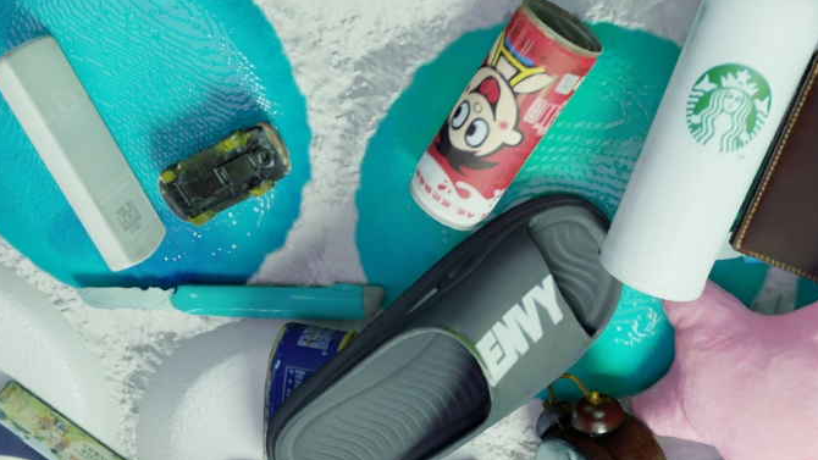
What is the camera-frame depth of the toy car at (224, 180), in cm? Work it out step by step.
Opposite edges: (167, 206), (284, 144)
True span parallel to the image plane ≈ 8.5 cm
Span in pixels = sqrt((284 - 167)^2 + (206 - 144)^2) = 132 px
Focal length ≈ 1120 px
Distance = focal length * true span / span in pixels = 1120 * 8.5 / 132 = 72.1 cm
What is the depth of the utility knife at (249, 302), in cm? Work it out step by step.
Opposite edges: (83, 300), (381, 300)
True span parallel to the image plane ≈ 20.6 cm
Span in pixels = 381 - 83 = 298 px
Distance = focal length * true span / span in pixels = 1120 * 20.6 / 298 = 77.4 cm
